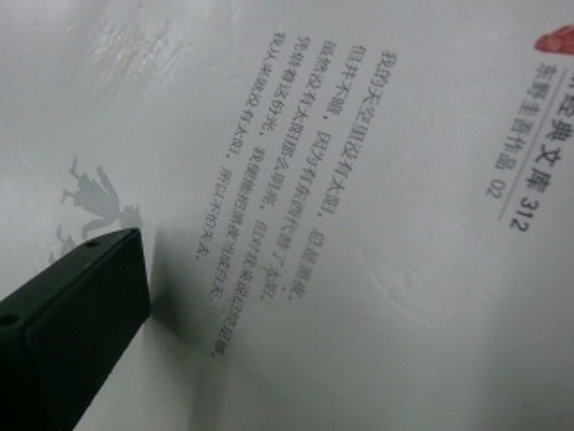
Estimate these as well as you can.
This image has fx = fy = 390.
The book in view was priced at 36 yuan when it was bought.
Query: Could you tell me how far apart point x=214, y=209 and the printed cover near x=420, y=180 really are in centimetres? No need to be exact. Reply in plain English.
Result: Best guess: 4 cm.
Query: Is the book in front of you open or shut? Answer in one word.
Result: Shut
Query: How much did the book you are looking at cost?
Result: The book cost 36 yuan.
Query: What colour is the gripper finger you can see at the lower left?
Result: Black or very dark
Query: Report the depth value at point x=187, y=279. Measure in centimetres. No need to be exact. Reply in plain English.
Result: It's 8 cm away.
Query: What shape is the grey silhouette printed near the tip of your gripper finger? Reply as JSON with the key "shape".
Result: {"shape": "human figure"}
